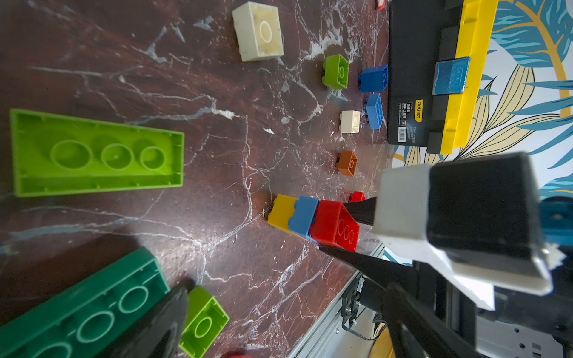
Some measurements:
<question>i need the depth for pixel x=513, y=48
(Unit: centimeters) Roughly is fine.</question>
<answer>55 cm or so.</answer>
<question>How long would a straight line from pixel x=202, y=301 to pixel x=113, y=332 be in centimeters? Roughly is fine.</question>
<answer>Approximately 5 cm.</answer>
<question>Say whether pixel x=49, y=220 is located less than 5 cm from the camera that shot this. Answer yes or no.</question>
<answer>no</answer>
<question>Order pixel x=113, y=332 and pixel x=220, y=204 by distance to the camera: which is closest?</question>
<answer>Pixel x=113, y=332, by the look of it.</answer>
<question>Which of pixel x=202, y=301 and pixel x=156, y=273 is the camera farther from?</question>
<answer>That's pixel x=202, y=301.</answer>
